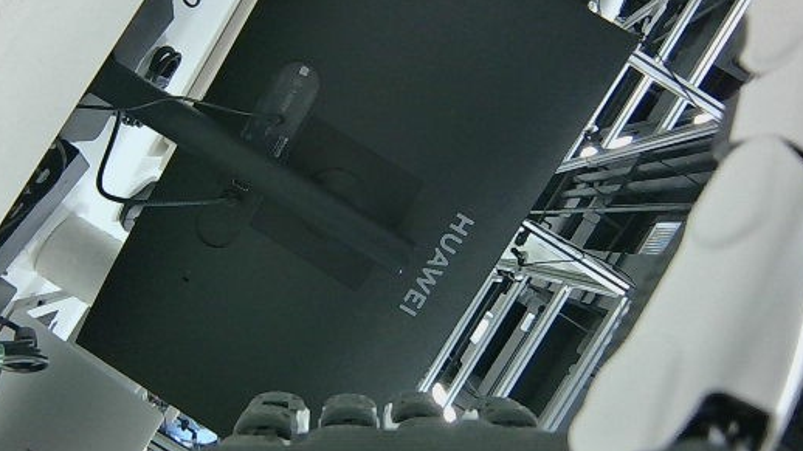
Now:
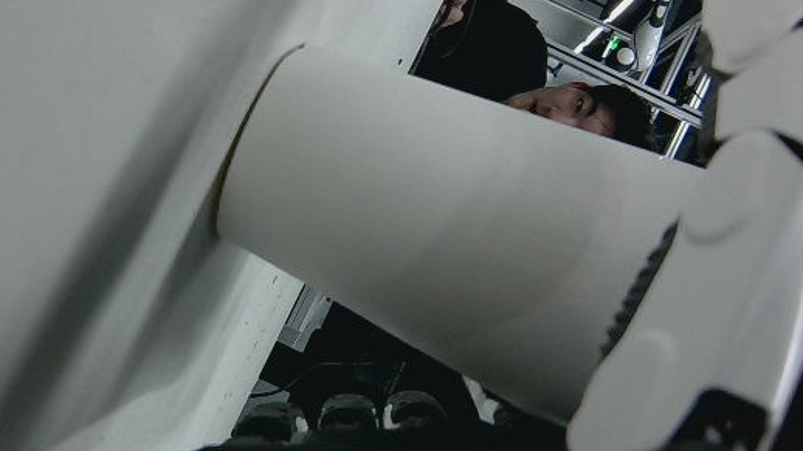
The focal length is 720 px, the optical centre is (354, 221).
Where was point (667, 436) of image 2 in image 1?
on the gripper
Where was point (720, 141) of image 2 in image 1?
on the gripper
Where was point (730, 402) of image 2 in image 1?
on the gripper
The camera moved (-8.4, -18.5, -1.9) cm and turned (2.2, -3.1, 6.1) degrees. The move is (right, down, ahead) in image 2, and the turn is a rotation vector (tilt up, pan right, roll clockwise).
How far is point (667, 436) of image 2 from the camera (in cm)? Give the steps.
Match in image 1: it moves with the camera, so can't triangulate
Estimated depth: about 8.2 cm
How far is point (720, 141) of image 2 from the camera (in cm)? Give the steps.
Match in image 1: it moves with the camera, so can't triangulate
Estimated depth: about 9.7 cm
